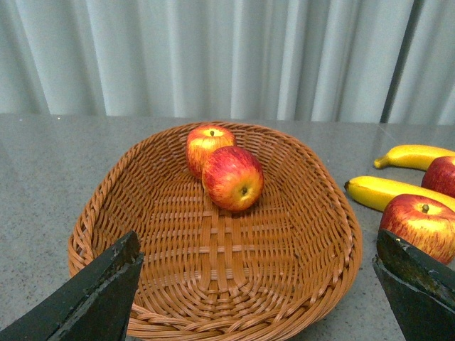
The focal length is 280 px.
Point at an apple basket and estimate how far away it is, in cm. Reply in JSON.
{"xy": [334, 285], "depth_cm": 18.1}
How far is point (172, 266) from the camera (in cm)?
25.8
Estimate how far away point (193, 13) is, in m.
0.567
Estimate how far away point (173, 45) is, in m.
0.578
